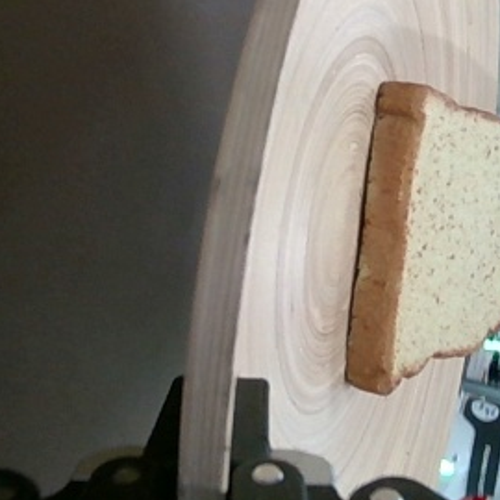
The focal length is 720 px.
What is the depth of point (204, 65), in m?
0.309
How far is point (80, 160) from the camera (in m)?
0.240
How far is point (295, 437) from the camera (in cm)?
22.9
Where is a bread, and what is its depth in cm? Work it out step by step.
Pixel: (447, 204)
Endpoints: (427, 362), (459, 106)
Size in pixels = sqrt((459 - 427)^2 + (362 - 106)^2) = 258 px
Real size: about 10.4 cm
Depth = focal length * real size / size in pixels = 720 * 10.4 / 258 = 29.0 cm
